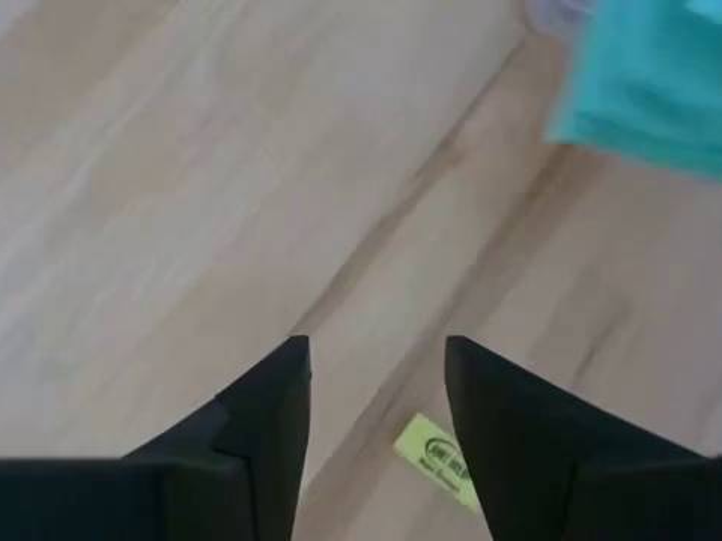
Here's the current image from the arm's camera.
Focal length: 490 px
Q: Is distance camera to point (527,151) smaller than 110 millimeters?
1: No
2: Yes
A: 1
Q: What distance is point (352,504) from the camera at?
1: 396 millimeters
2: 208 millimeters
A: 2
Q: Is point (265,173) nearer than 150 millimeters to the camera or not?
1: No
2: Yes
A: 1
